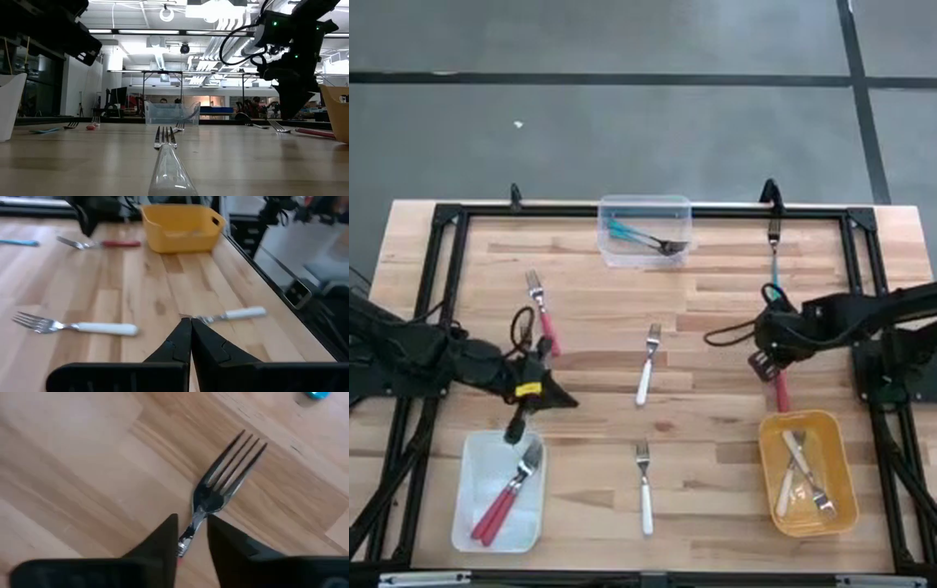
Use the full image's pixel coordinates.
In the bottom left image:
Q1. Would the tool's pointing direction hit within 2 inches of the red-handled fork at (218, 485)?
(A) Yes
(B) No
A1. A

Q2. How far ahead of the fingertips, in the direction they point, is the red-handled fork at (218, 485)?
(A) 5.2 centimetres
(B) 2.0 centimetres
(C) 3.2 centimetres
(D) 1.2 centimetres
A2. C

